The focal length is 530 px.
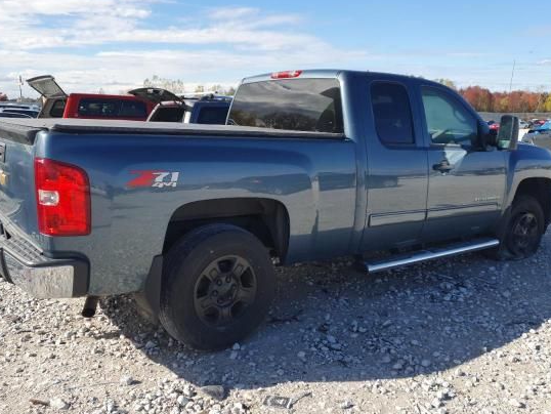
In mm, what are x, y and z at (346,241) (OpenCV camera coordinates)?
(578, 279, 4300)

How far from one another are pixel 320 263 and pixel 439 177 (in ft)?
5.20

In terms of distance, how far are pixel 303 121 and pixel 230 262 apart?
1594mm

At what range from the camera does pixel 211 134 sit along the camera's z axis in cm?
346

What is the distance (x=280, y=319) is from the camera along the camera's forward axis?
4290 millimetres

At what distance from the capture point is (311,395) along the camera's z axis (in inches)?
128

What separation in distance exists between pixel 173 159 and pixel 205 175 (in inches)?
9.5

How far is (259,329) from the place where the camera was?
4.08 m

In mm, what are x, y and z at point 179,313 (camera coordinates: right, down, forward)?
(-628, 694, 3451)

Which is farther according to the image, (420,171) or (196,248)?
(420,171)

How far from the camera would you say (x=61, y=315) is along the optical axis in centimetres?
424

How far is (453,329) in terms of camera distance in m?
4.23

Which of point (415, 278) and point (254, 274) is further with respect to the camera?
point (415, 278)

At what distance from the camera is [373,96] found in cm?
450

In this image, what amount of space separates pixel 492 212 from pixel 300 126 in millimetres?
2338

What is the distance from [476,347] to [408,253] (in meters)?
1.16

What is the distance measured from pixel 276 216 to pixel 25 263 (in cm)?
177

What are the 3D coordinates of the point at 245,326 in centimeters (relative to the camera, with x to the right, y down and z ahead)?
(-22, 86, 380)

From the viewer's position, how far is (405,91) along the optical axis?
187 inches

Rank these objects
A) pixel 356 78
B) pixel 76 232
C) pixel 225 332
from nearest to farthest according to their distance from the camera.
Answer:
1. pixel 76 232
2. pixel 225 332
3. pixel 356 78

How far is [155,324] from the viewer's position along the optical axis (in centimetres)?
395

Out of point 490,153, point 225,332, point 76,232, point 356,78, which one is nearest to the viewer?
point 76,232

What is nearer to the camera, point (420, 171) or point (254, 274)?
point (254, 274)
